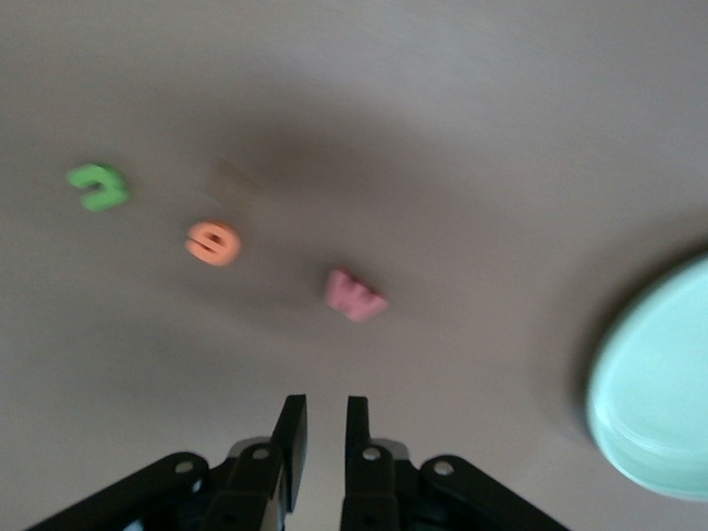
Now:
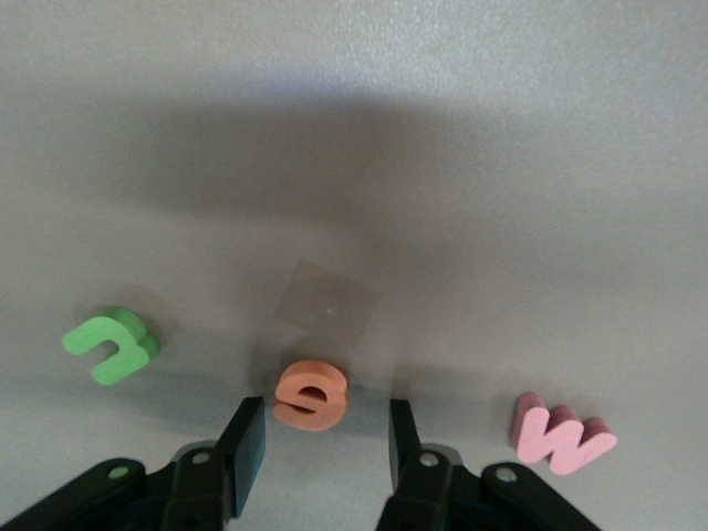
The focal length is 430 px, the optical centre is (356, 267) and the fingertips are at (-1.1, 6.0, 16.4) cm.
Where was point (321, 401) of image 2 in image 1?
[220, 245]
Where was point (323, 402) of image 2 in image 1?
[222, 246]
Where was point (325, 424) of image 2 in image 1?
[222, 261]
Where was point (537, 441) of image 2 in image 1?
[340, 294]
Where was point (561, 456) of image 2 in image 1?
[354, 307]
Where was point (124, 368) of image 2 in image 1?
[105, 202]
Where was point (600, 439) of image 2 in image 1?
[377, 301]
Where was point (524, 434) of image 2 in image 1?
[333, 288]
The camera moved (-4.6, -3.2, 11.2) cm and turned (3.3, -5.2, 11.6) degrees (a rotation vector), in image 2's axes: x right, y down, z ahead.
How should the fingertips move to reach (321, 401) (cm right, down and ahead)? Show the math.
Match in image 1: (220, 245)
Lens distortion: small
Without the rotation = (220, 245) rotated by (-3.3, 5.2, -11.6) degrees = (262, 293)
Disparity in y = 293 - 401 = -108 px
Pixels from centre = 293 - 267 = 26 px
Depth = (focal length * move down - pixels from centre * move ahead) / disparity = (430 * (-3.2) - 26 * 11.2) / (-108) = (-1376 - 291.2) / (-108) = -1667.2 / (-108) = 15.4 cm
Right of the camera = (x - centre x) * depth / focal length = (321 - 356) * 15.4 / 430 = -1.3 cm
Down from the camera = (y - centre y) * depth / focal length = (401 - 267) * 15.4 / 430 = 4.8 cm
From the fingertips = (right, down, depth) - fingertips = (-1.3, 4.8, 15.4) - (-1.1, 6.0, 16.4) = (-0.2, -1.2, -1.0) cm
Is that point where the fingertips would close? maybe
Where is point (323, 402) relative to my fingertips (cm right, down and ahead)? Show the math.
Match in image 1: (222, 246)
Lens distortion: small
Without the rotation = (222, 246) rotated by (-3.3, 5.2, -11.6) degrees = (264, 294)
Disparity in y = 294 - 402 = -108 px
Pixels from centre = 294 - 267 = 27 px
Depth = (focal length * move down - pixels from centre * move ahead) / disparity = (430 * (-3.2) - 27 * 11.2) / (-108) = (-1376 - 302.4) / (-108) = -1678.4 / (-108) = 15.5 cm
Right of the camera = (x - centre x) * depth / focal length = (323 - 356) * 15.5 / 430 = -1.2 cm
Down from the camera = (y - centre y) * depth / focal length = (402 - 267) * 15.5 / 430 = 4.9 cm
From the fingertips = (right, down, depth) - fingertips = (-1.2, 4.9, 15.5) - (-1.1, 6.0, 16.4) = (-0.1, -1.1, -0.9) cm
Is that point where the fingertips would close? maybe
